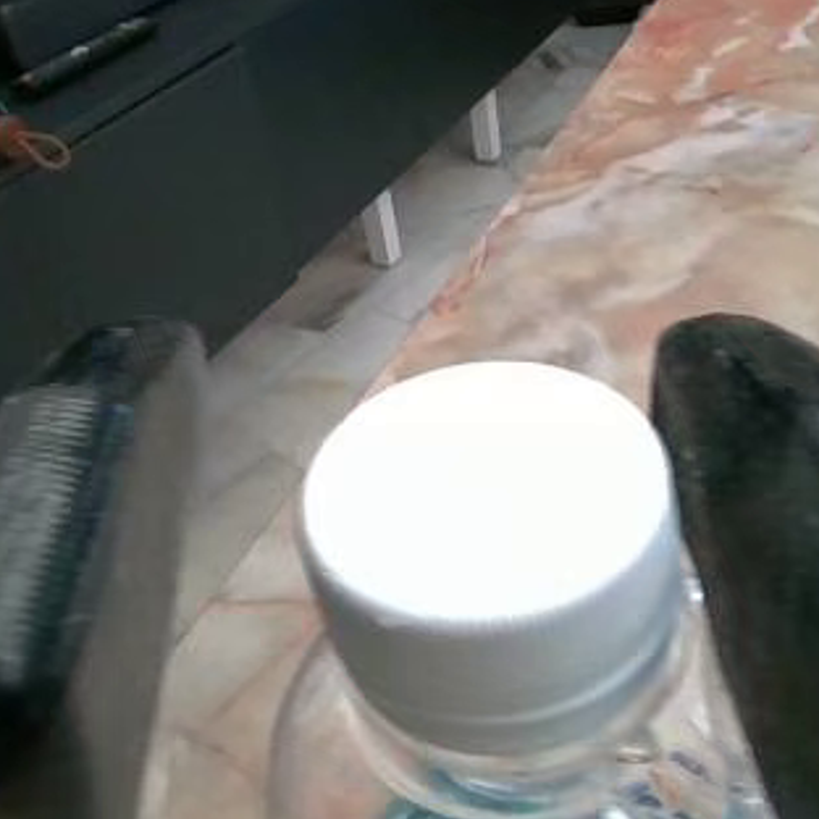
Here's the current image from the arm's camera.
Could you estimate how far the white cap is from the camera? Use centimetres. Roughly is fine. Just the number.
8
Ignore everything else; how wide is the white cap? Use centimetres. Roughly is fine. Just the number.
3
